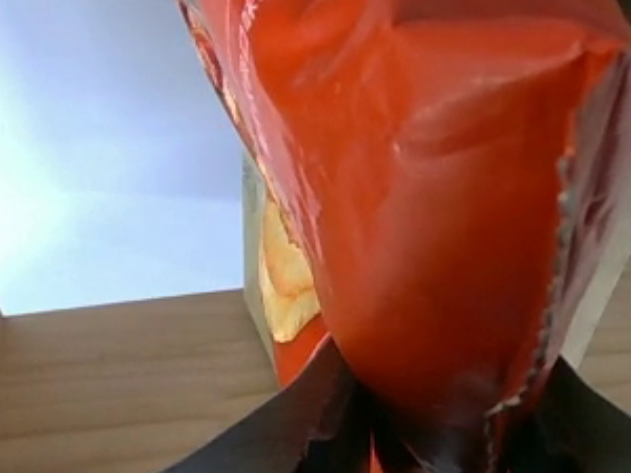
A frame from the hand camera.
3D dist the spot at x=377, y=320 to the spot at x=476, y=362: 13 mm
the spot at x=379, y=398 depth from viewpoint: 112 mm
distance from camera to the spot at x=404, y=366: 101 mm
the spot at x=72, y=129 to the spot at x=379, y=398 dist: 501 mm
nearest pick (the spot at x=72, y=129, the spot at x=377, y=320): The spot at x=377, y=320
depth to the spot at x=476, y=362: 95 mm
distance between the spot at x=373, y=190 and the spot at x=404, y=366: 28 mm
